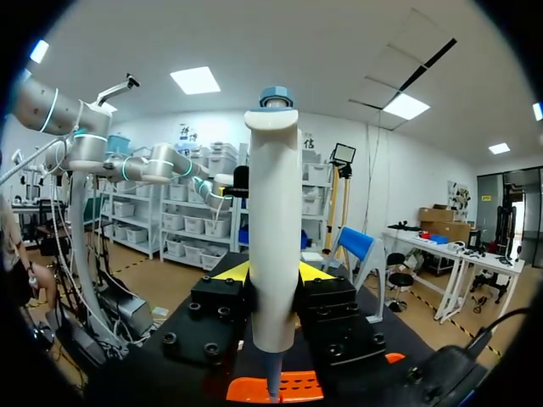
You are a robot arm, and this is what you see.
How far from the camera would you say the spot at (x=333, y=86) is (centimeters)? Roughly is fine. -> 192 centimeters
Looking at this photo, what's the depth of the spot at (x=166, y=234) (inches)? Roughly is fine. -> 97 inches
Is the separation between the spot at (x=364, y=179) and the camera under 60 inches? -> No
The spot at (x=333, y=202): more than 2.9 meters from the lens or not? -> No
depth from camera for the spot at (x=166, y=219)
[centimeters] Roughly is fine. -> 223 centimeters
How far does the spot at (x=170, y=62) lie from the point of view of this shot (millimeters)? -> 1414 millimeters
